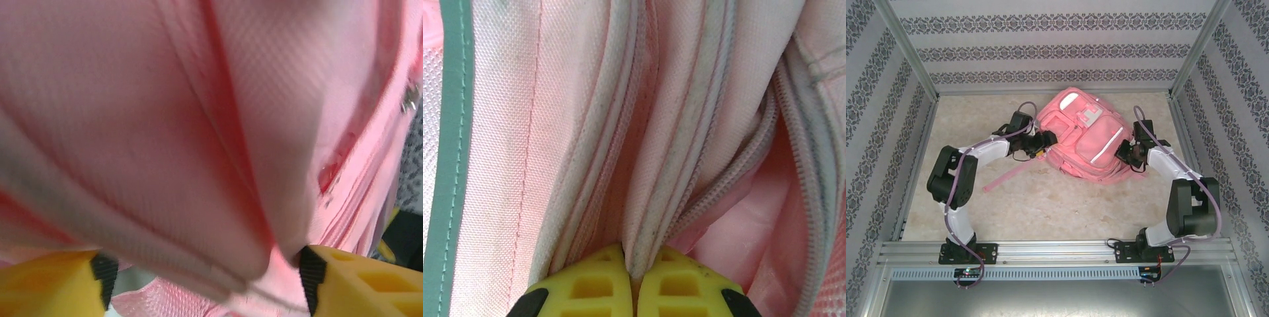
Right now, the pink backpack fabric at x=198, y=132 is 44 mm from the gripper tips.
